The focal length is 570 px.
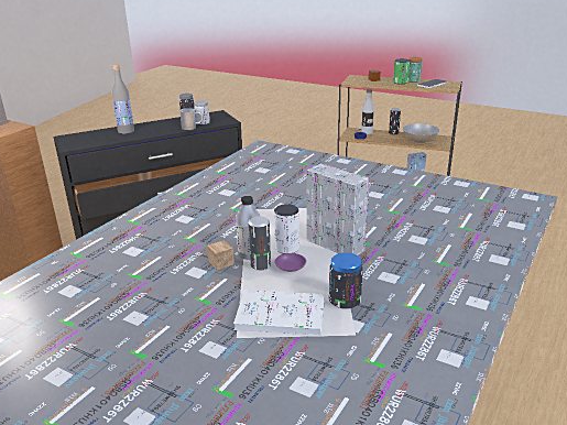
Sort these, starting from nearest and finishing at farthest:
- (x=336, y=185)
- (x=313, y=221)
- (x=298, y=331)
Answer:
(x=298, y=331), (x=336, y=185), (x=313, y=221)

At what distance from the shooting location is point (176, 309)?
1.310m

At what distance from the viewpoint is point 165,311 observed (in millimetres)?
1307

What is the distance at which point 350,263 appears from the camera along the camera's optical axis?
1.265 metres

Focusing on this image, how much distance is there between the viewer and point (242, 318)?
124.6 cm

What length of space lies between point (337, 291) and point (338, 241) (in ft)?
0.816

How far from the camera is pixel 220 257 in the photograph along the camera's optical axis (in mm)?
1451

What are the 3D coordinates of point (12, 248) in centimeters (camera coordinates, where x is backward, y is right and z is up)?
(-258.5, -123.6, -16.3)

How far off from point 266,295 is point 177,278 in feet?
0.835

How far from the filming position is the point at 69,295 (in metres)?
1.370

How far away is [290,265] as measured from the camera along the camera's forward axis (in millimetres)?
1465

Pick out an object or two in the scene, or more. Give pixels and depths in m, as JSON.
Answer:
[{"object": "can", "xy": [286, 228], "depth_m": 1.485}, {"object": "block", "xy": [220, 254], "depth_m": 1.448}, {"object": "book", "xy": [281, 313], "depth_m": 1.261}, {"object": "box", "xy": [337, 209], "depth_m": 1.469}]

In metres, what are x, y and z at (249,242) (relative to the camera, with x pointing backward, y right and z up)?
(-1.479, -0.089, -0.079)

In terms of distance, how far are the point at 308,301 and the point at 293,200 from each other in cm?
57.5

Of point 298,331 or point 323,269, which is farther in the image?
point 323,269

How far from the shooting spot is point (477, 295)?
4.395ft

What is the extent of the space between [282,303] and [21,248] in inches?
67.51

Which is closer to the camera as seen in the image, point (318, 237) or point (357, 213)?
point (357, 213)
